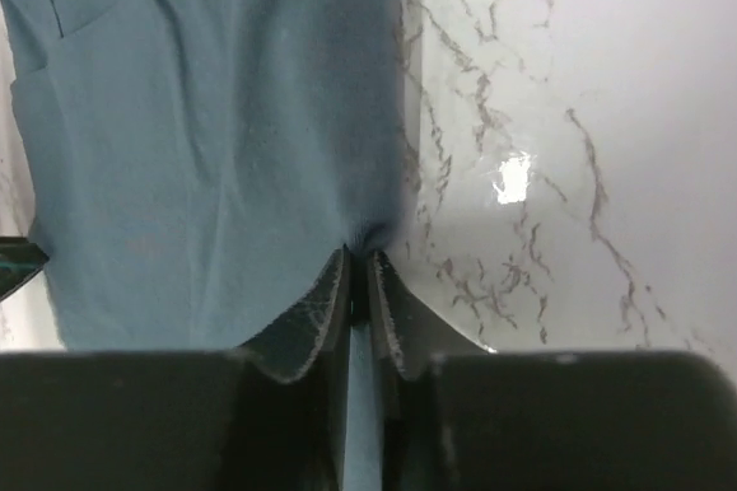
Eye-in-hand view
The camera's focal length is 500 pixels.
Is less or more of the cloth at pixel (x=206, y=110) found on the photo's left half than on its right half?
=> more
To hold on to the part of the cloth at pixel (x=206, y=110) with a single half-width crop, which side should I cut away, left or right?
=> right
